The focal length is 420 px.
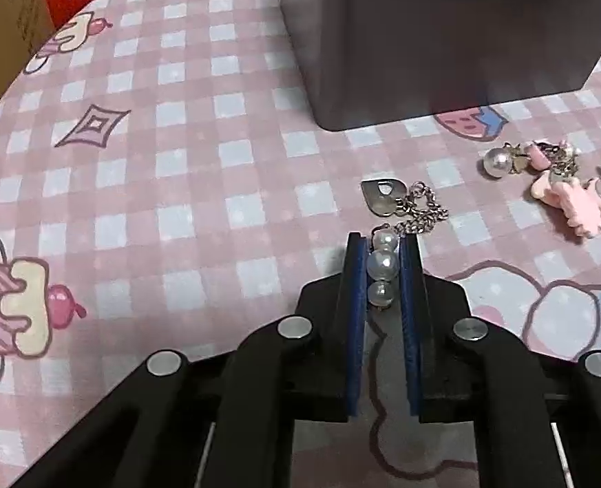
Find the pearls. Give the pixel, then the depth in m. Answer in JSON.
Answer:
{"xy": [382, 264], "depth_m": 0.120}

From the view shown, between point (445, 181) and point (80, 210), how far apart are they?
0.133 m

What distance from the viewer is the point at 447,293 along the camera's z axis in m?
0.093

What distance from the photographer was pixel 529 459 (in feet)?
0.165

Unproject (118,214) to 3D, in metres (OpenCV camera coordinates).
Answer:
(-0.064, -0.007, 0.140)

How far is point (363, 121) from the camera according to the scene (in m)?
0.154

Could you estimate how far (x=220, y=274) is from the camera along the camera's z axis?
132mm

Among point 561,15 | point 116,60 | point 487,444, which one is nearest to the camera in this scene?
point 487,444

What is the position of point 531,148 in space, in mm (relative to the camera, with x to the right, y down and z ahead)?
(88, -34, 143)

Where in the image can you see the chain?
[415,216]

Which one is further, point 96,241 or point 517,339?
point 96,241

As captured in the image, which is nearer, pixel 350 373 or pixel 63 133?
pixel 350 373

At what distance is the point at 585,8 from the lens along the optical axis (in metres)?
0.118

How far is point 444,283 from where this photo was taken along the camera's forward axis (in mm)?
96

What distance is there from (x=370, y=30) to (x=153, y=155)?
0.090 m

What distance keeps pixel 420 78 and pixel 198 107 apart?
87mm

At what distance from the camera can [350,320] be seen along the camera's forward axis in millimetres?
89

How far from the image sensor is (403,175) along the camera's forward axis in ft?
0.485

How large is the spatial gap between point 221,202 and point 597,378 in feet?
0.393
